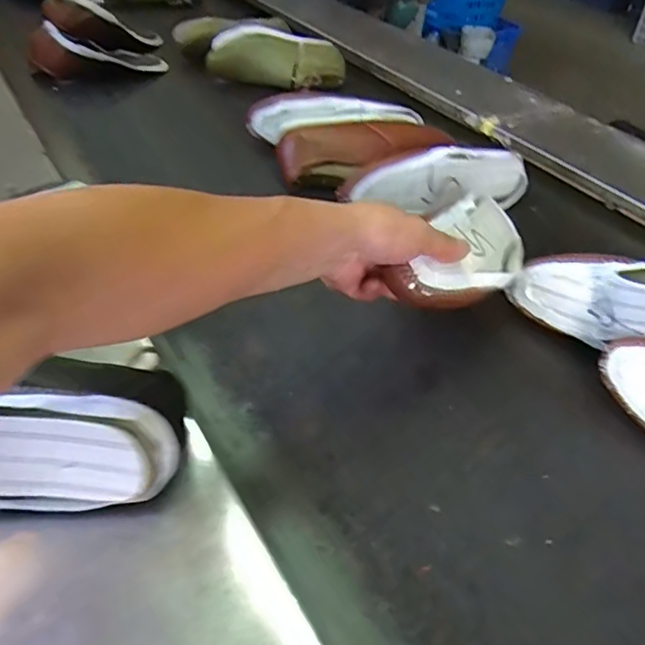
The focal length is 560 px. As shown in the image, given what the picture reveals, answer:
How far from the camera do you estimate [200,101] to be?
112.5 cm

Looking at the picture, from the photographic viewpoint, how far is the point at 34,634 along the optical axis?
0.328 m

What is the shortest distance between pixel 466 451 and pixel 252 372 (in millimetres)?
209

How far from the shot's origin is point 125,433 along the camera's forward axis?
340mm

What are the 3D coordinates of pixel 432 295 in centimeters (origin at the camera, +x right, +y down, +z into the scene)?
(8.9, -2.2, 45.1)

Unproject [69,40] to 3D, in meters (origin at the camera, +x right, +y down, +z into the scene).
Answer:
(-0.430, -0.479, 0.947)

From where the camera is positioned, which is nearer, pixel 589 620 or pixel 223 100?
pixel 589 620

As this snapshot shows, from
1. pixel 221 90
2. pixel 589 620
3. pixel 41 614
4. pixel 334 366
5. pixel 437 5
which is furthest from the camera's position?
pixel 437 5

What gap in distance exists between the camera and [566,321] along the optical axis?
0.599 metres

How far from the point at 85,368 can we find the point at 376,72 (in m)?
0.942

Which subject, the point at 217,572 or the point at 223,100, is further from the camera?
the point at 223,100

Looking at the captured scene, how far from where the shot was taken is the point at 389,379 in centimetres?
54.9

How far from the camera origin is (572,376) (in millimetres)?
561

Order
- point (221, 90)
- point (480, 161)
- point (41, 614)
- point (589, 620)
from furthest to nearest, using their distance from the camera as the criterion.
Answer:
point (221, 90) > point (480, 161) > point (589, 620) > point (41, 614)

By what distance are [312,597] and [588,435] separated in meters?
0.289

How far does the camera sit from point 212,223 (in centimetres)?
33.6

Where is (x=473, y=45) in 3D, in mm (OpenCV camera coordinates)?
(613, -1126, 2266)

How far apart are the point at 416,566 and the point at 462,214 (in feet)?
1.040

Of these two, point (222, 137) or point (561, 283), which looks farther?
point (222, 137)

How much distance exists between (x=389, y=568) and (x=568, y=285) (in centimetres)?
35.9

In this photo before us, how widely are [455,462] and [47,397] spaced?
326 mm

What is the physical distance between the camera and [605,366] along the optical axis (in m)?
0.534

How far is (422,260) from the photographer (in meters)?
0.454
